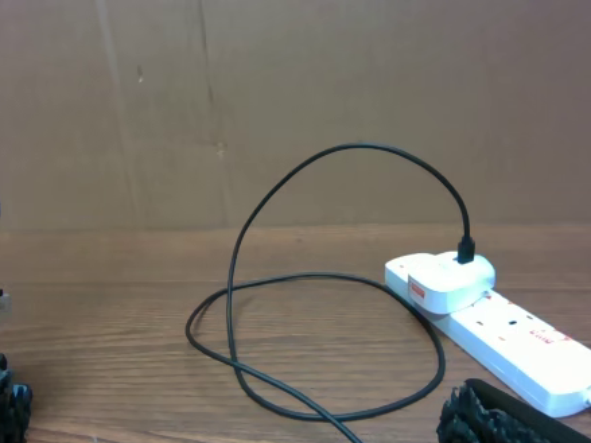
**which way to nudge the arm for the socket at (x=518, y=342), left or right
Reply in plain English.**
Confirmed: right.

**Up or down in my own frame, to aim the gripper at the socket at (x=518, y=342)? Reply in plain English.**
It's down.

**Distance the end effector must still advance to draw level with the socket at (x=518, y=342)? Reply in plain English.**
I'd say 19.7 centimeters.

